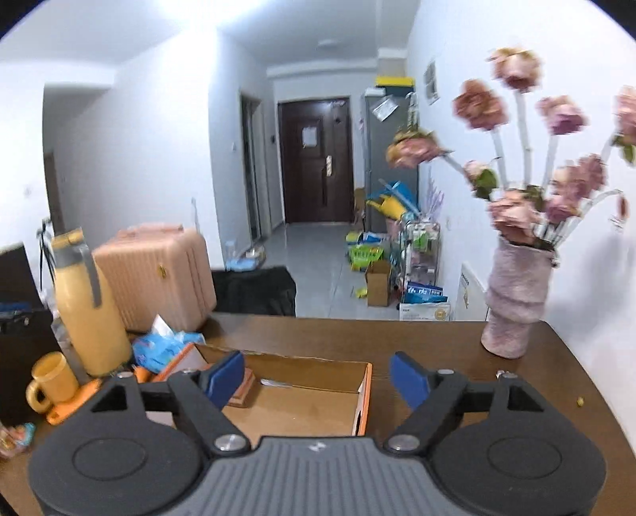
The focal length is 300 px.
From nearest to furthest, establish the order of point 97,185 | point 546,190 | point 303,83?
point 546,190 → point 97,185 → point 303,83

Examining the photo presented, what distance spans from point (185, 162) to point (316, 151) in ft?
7.953

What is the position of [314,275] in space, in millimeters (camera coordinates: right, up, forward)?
(-51, 104, 2918)

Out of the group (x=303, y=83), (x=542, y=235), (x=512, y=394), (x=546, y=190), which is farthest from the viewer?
(x=303, y=83)

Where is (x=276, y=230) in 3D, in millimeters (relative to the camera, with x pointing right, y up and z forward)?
(-675, 887, 4617)

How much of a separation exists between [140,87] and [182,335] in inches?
126.74

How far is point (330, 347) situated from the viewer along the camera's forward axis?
0.597 metres

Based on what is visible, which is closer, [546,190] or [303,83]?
[546,190]

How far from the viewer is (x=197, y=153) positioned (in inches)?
96.36

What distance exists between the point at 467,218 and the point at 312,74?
389.5 centimetres

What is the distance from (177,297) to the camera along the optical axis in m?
0.579

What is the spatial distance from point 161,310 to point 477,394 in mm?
661

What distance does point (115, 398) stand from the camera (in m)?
0.071

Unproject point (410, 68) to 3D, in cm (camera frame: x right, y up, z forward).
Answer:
(97.1, 234.0, 241.9)

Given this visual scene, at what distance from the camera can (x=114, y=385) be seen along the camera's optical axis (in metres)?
0.072

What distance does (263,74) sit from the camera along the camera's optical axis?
349.3 cm

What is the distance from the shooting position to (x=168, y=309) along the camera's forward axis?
23.40 inches

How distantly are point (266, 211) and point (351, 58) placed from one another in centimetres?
266.5

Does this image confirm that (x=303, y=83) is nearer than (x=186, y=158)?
No

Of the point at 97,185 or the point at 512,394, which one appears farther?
the point at 97,185

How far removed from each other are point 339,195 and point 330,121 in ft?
4.011

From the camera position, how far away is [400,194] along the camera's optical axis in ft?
7.499

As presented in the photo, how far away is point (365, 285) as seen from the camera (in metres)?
2.613
